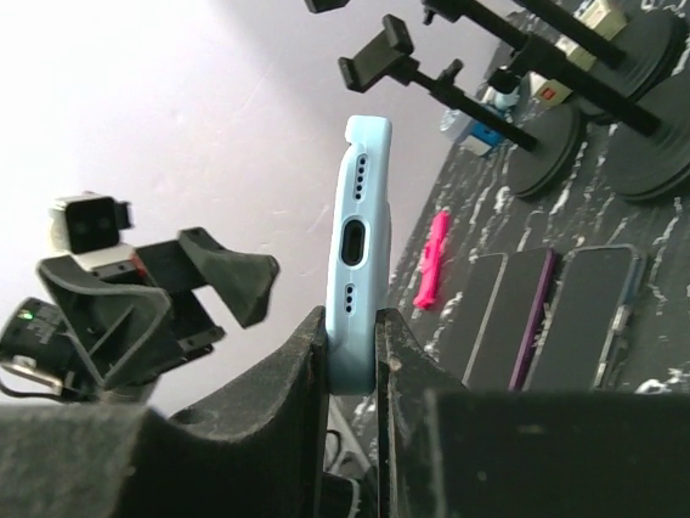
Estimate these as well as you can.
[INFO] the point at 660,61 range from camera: 0.423 m
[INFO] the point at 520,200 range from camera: 0.576 m
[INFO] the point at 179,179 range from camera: 0.850 m
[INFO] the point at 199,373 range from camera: 0.880 m
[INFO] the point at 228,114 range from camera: 0.855 m
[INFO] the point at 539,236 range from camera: 0.507 m
